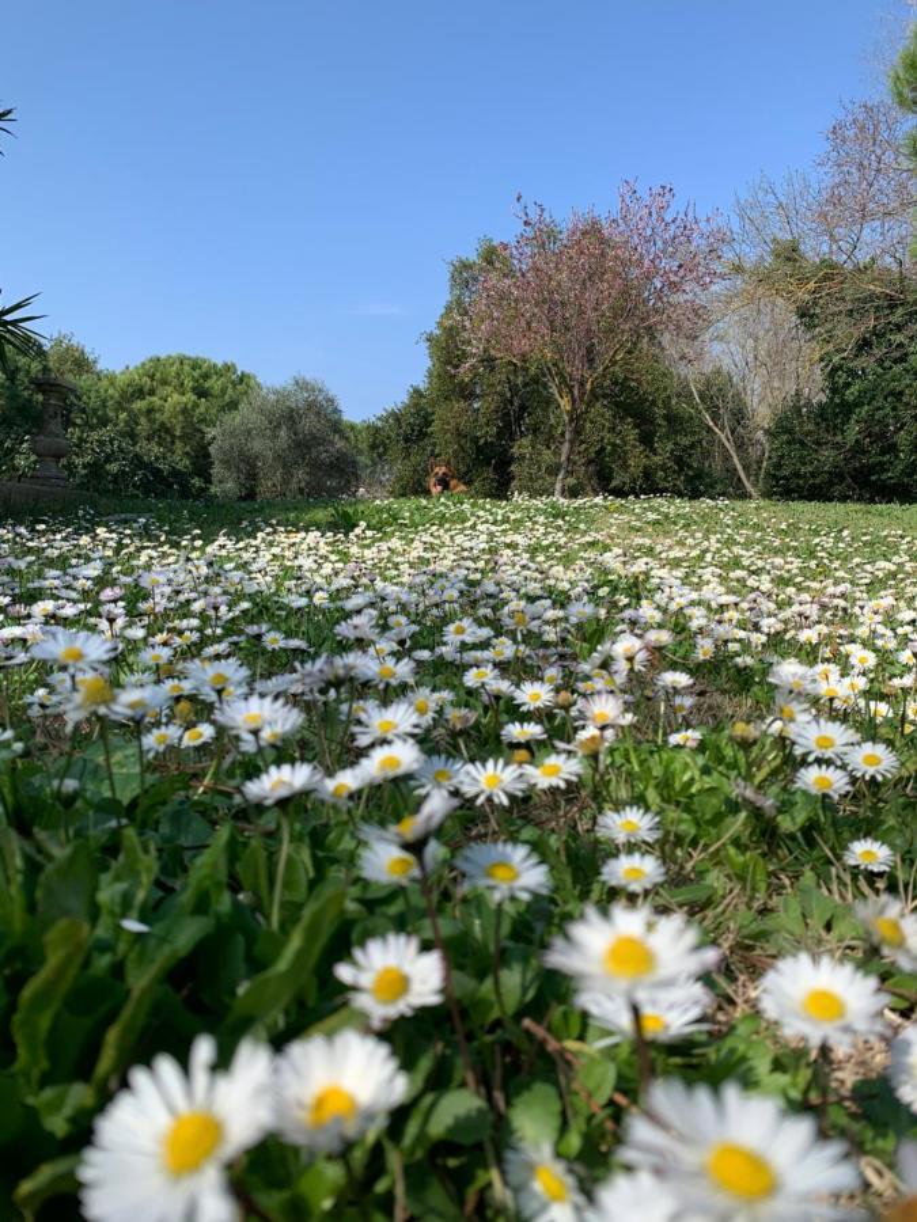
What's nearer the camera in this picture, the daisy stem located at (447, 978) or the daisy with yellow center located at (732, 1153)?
daisy with yellow center
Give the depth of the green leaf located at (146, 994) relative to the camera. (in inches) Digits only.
5.6
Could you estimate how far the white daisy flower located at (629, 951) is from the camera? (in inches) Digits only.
5.2
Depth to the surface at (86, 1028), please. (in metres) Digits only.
0.160
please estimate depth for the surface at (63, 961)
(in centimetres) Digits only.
14.6
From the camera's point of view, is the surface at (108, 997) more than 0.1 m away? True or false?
true
